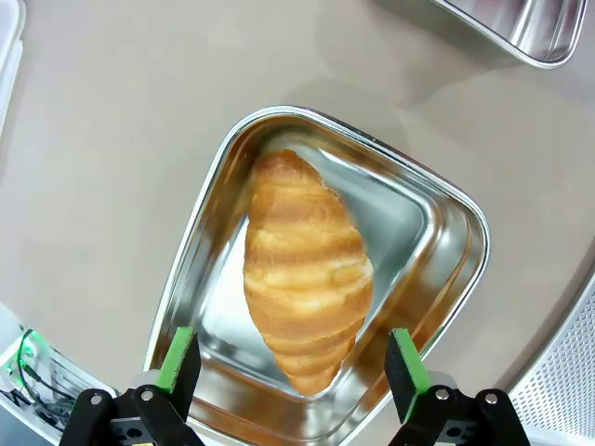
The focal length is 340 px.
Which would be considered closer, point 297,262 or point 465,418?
point 465,418

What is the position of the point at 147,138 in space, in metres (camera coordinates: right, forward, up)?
(-0.091, 0.185, 0.055)

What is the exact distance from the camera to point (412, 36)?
0.511ft

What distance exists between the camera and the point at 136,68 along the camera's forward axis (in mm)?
173

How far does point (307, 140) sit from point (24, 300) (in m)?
0.295

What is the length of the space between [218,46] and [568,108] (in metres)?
0.218

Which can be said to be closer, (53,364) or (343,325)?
(343,325)

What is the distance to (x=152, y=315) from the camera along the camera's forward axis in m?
0.223

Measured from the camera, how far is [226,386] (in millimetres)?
232

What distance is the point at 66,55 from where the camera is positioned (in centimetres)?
17.1

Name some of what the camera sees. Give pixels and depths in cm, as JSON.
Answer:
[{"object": "steel airtight container", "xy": [200, 233], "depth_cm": 15.1}, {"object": "bread", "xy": [307, 280], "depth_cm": 15.5}, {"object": "empty steel container", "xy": [521, 28], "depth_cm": 13.9}]

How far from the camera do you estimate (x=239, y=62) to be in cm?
16.8

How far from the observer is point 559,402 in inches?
8.74

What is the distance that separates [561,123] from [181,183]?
24.1 cm

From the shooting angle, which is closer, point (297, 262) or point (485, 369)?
point (297, 262)

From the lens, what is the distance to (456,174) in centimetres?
17.6

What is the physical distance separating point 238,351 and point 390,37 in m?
0.219

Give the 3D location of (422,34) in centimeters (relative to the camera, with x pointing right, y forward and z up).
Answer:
(6.8, 15.5, 10.7)
